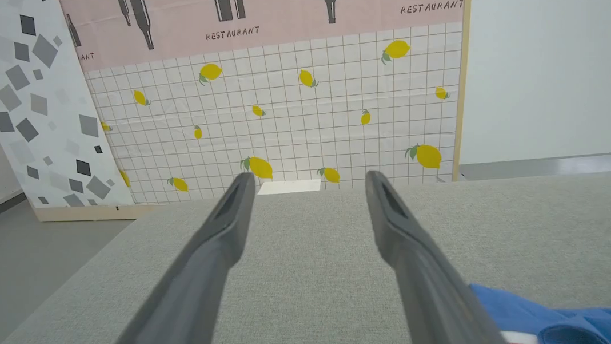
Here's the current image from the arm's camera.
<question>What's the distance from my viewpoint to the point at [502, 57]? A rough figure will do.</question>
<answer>99 centimetres</answer>
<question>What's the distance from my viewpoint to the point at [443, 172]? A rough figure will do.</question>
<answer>100 centimetres</answer>
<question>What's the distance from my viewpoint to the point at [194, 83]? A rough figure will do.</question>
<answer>94 centimetres</answer>
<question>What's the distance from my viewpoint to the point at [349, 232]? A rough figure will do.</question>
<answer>38 centimetres</answer>
